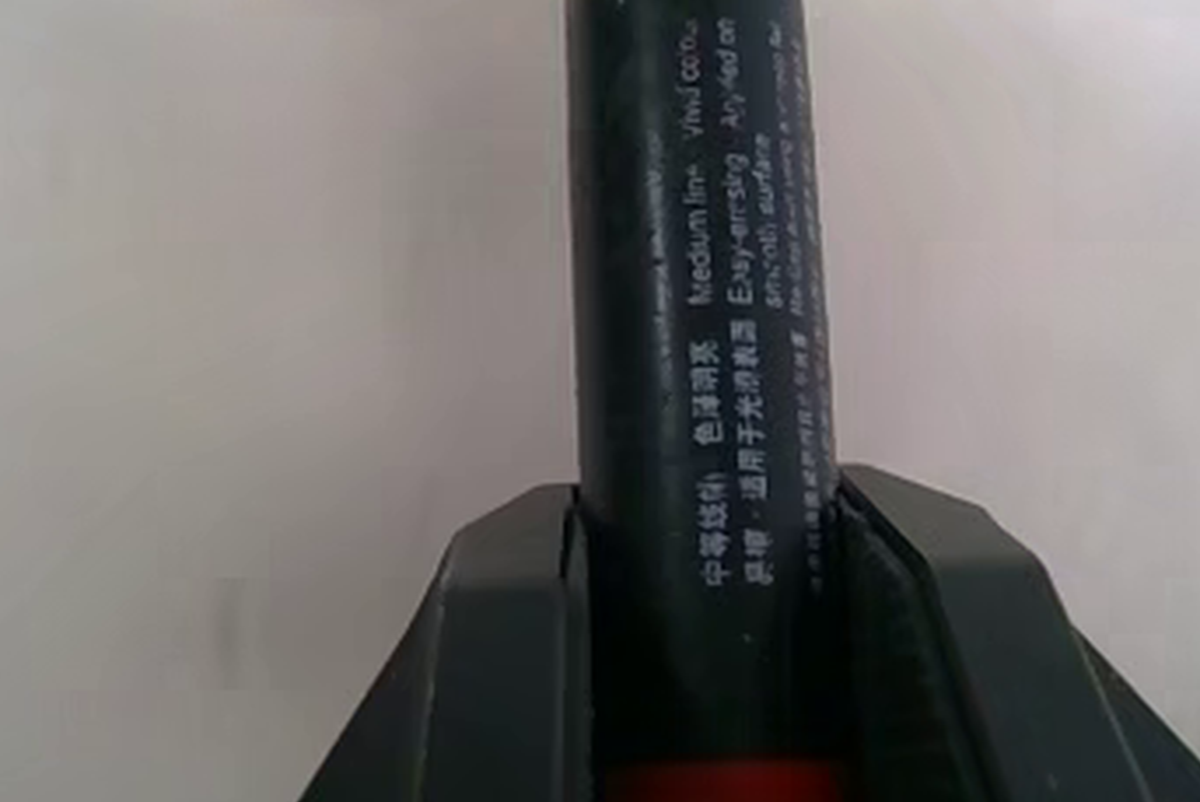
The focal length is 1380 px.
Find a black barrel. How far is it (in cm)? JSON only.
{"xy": [711, 478], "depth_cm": 8.5}
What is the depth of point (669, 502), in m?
0.084
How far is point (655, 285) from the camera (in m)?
0.089
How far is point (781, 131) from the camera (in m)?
0.094
